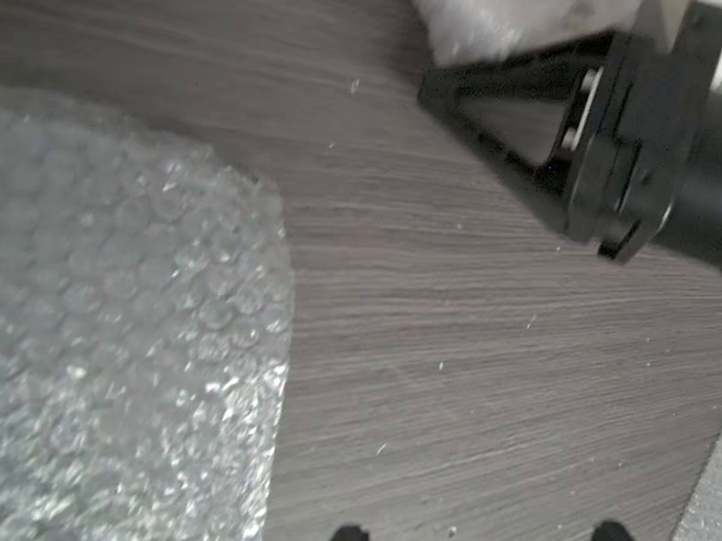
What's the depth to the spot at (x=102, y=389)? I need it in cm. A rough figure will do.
19 cm
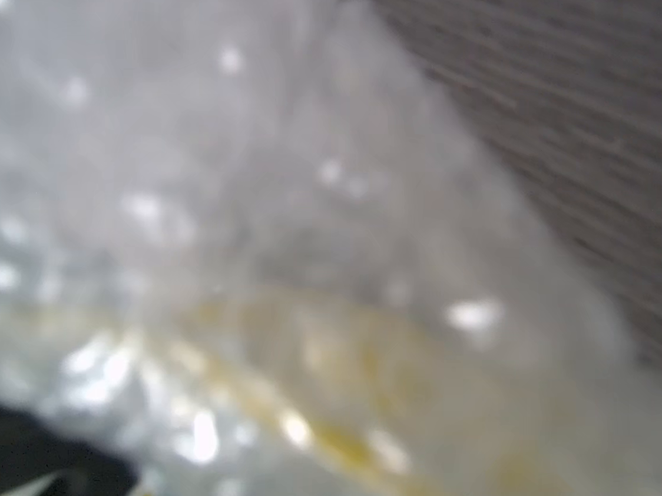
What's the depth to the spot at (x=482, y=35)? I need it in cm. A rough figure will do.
7 cm
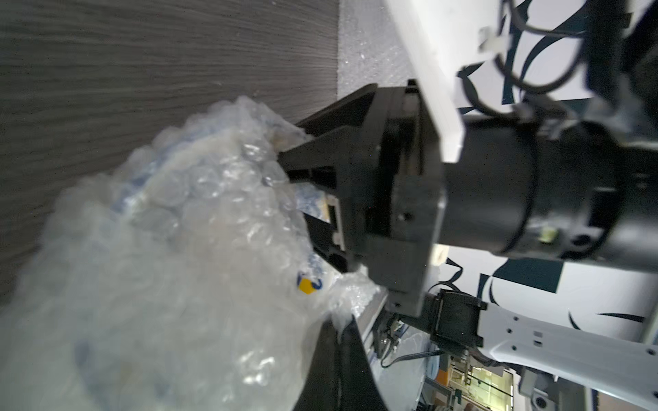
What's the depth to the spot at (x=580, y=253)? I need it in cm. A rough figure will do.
8 cm
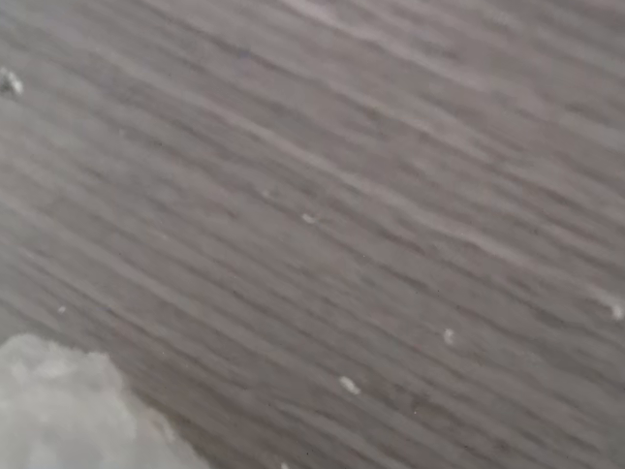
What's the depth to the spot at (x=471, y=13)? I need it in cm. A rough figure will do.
7 cm
